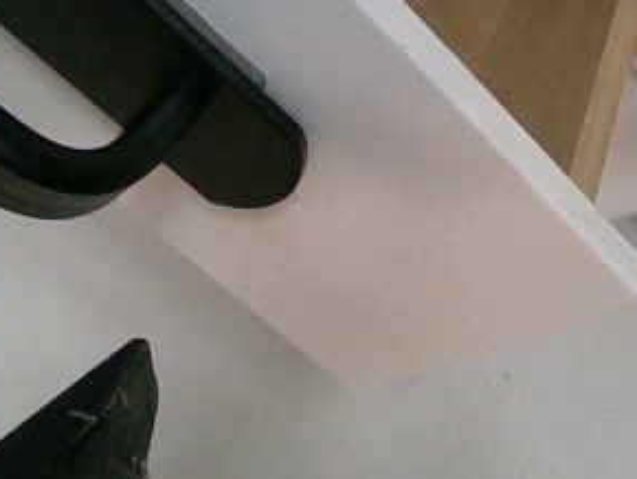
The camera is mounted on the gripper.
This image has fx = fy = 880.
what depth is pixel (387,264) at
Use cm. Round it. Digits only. 16
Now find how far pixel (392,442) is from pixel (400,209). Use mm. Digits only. 234
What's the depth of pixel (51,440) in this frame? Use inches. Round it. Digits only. 3
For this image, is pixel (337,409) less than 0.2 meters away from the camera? no
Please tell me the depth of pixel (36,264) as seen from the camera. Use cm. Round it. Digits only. 30
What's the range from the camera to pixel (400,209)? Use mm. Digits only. 149
